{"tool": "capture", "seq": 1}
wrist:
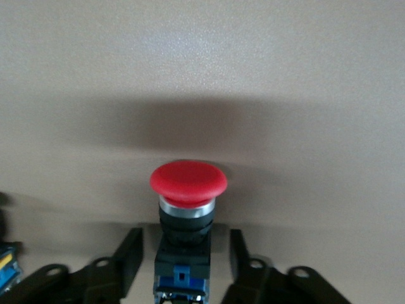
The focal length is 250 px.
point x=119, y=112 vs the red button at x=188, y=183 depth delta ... 0.8 inches
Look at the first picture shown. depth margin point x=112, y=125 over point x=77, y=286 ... 1.5 inches
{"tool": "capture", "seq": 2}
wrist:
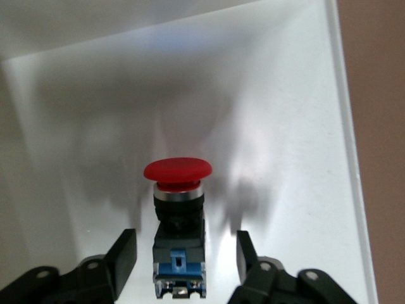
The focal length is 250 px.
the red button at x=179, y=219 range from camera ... 5.4 inches
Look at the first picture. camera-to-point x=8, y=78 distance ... 5.4 inches
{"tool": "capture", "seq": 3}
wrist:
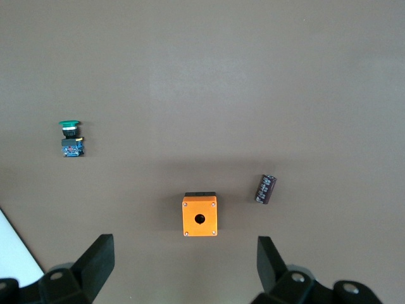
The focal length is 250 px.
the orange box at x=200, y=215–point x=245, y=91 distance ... 11.2 inches
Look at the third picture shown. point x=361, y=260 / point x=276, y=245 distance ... 8.4 inches
